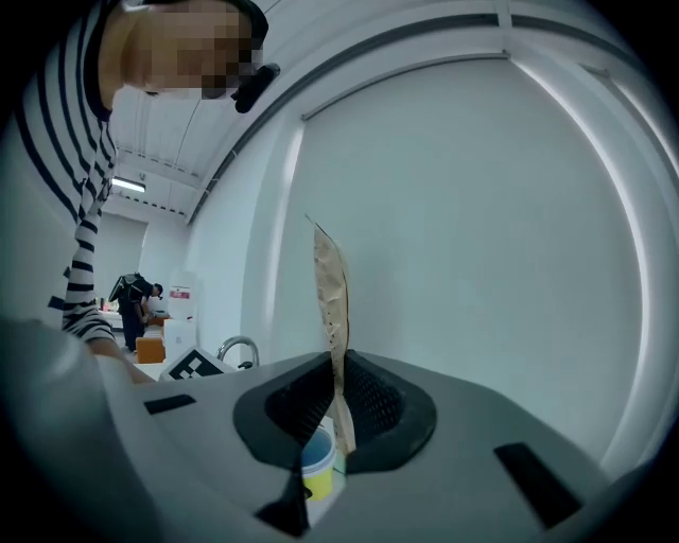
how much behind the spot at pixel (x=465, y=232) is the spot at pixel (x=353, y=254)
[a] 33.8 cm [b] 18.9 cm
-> b
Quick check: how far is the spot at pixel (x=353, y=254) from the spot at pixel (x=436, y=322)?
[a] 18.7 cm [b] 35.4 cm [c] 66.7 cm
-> b
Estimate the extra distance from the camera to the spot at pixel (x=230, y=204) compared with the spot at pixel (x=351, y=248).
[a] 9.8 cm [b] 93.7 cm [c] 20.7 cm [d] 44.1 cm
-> d
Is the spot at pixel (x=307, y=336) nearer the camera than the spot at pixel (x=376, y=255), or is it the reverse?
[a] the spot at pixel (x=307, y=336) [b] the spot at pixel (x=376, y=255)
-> b
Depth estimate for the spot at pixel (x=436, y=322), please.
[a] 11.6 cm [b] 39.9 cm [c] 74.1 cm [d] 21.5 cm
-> b
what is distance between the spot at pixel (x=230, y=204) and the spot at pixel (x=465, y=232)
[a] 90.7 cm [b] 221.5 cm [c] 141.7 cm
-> c
